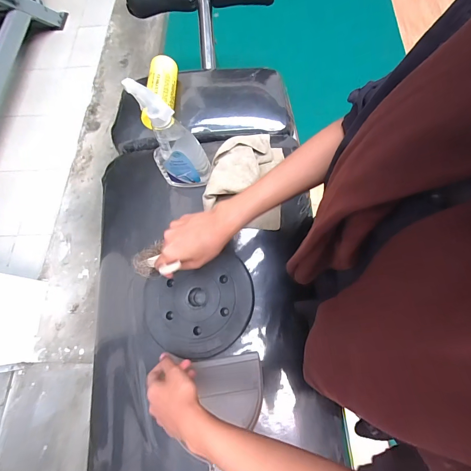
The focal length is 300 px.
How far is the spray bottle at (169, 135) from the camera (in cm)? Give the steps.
Edge pixels: (134, 80), (182, 186)
Real size ~ 20.6 cm
Size in pixels = sqrt((182 - 134)**2 + (186 - 80)**2) = 116 px
Depth = focal length * real size / size in pixels = 300 * 20.6 / 116 = 53.3 cm
